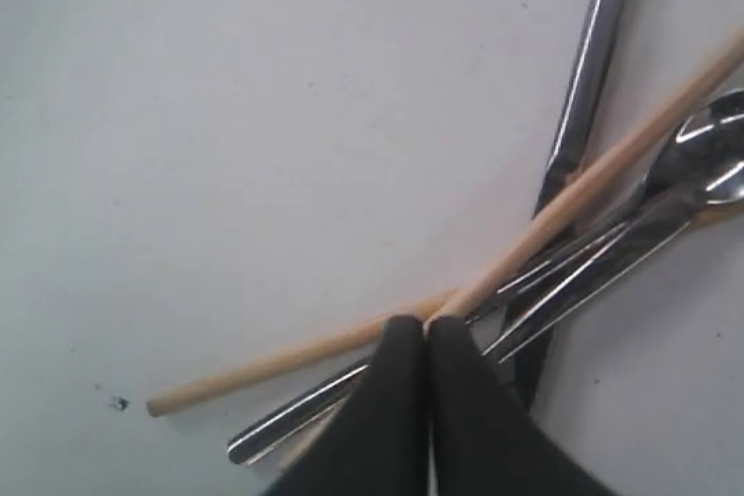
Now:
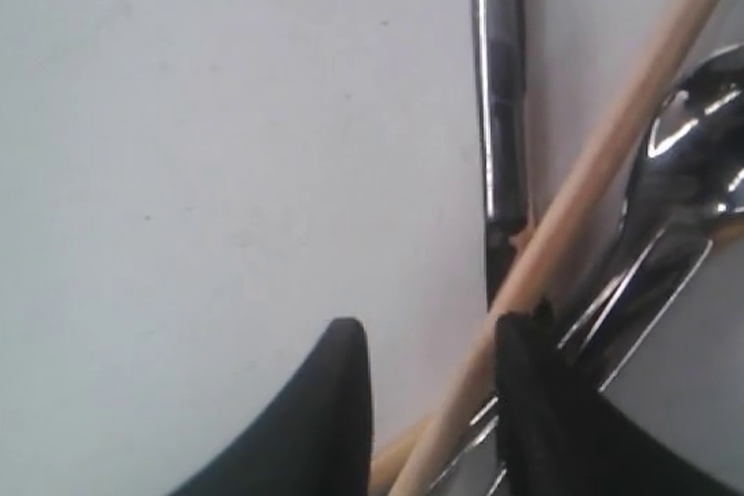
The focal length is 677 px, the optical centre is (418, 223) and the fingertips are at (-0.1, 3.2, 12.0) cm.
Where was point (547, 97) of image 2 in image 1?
[620, 85]
